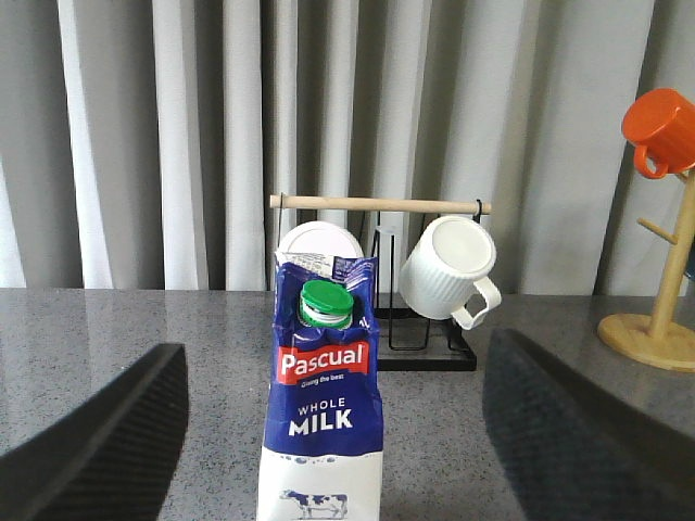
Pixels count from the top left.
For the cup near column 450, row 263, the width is 9.8 cm.
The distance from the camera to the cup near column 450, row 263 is 52.9 cm.
